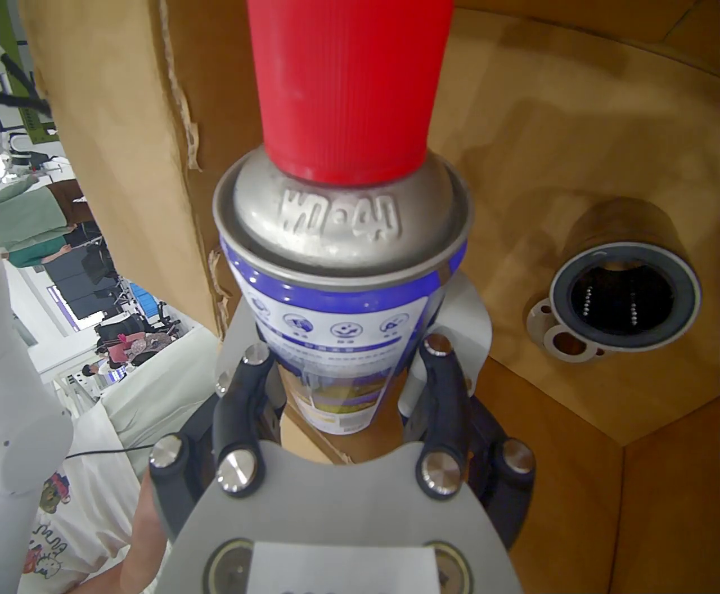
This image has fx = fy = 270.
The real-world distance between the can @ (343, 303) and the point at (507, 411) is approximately 8.1 inches.
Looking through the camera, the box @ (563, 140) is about 5.4 inches away.
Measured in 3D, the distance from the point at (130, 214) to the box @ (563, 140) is 10.0 inches.
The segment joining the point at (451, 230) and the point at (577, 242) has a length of 5.6 inches.
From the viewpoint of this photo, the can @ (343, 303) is 2.4 inches away.
